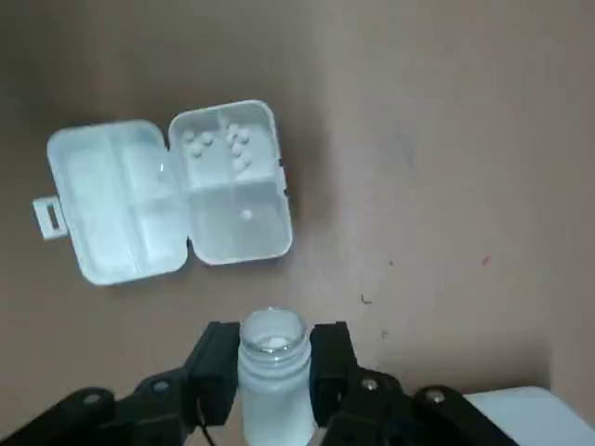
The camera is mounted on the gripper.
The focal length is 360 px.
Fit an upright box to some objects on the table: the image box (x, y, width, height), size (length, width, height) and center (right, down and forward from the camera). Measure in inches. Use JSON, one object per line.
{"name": "white plastic object", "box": [33, 100, 260, 184], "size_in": [6.4, 4.3, 1.4], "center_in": [-3.5, -0.8, 10.1]}

